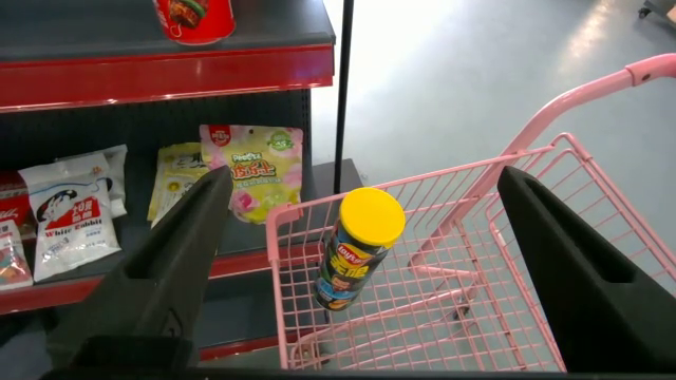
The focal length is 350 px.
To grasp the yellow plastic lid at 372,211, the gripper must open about 7 cm.
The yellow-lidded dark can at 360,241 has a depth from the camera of 34 cm.
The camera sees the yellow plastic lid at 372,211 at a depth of 35 cm.
